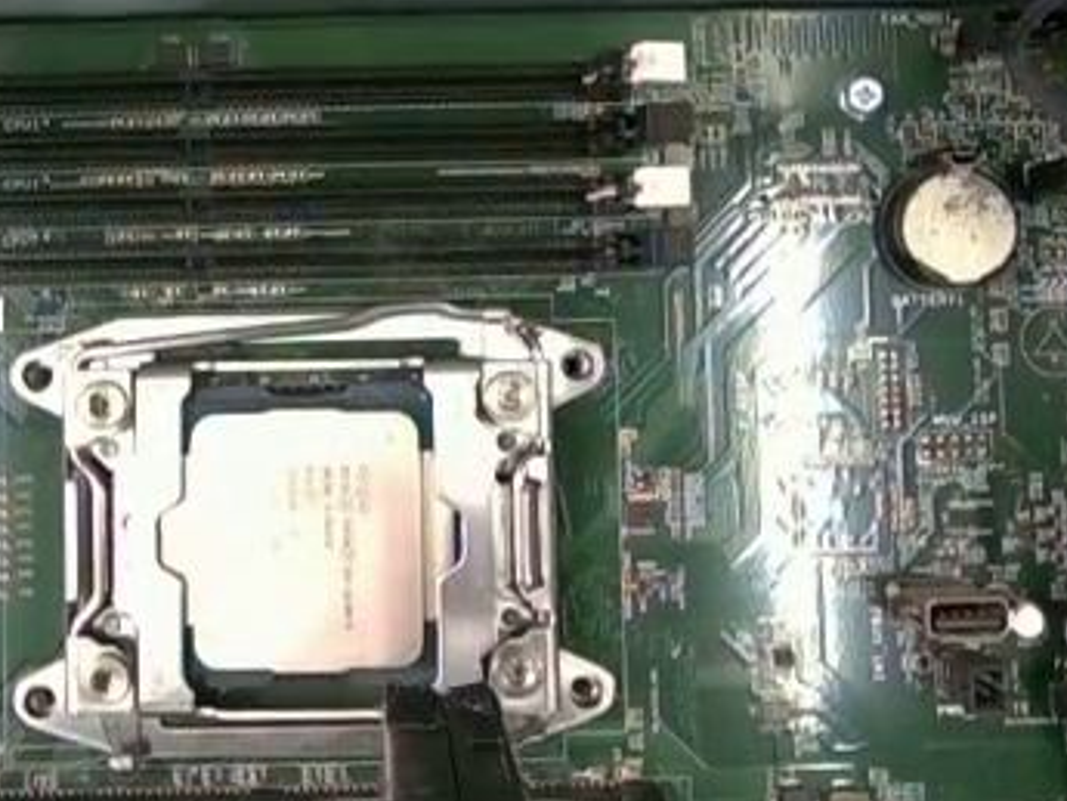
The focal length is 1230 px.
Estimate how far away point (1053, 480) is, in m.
0.213
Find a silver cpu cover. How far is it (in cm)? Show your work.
Position in the image: (307, 499)
Opposite edges: (68, 540), (553, 526)
Span in the image = √((553 - 68)² + (540 - 526)²) = 485 px
True span ≈ 8.2 cm
Depth = focal length · true span / span in the image = 1230 · 8.2 / 485 = 20.8 cm
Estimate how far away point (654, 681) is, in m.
0.210
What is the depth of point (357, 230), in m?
0.214
